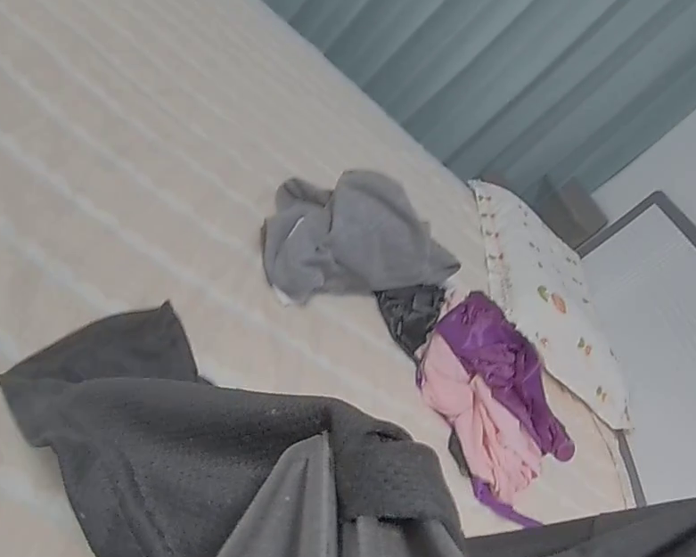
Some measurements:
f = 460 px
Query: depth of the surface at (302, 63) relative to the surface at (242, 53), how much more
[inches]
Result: 8.3 in
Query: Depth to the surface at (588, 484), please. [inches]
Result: 29.1 in
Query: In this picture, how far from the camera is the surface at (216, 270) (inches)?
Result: 17.5 in
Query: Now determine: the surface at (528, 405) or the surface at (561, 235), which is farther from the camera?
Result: the surface at (561, 235)
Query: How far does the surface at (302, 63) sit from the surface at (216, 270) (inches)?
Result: 29.9 in
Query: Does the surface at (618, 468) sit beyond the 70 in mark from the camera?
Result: no
